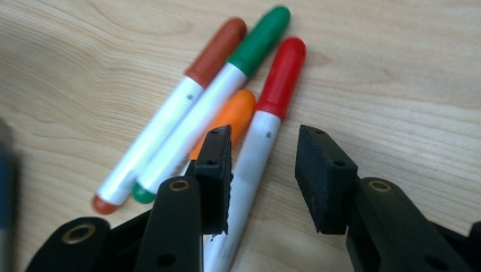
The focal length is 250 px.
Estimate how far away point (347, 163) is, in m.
0.073
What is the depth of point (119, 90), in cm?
16.5
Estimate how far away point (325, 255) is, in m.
0.117
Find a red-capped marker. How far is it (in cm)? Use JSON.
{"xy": [271, 109], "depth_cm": 12.5}
